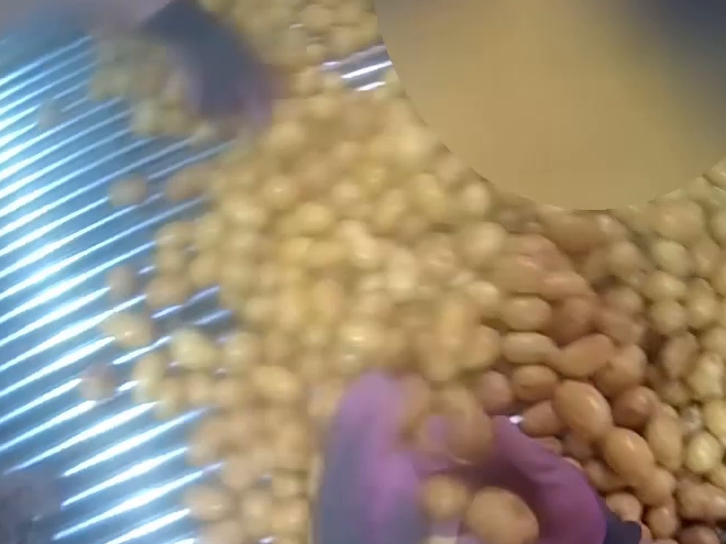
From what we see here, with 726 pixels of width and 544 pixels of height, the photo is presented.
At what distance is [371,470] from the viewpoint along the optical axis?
38.3cm

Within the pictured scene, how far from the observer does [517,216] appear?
667mm

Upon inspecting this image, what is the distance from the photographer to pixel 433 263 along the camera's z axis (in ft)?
2.071

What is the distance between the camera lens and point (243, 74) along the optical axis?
723mm
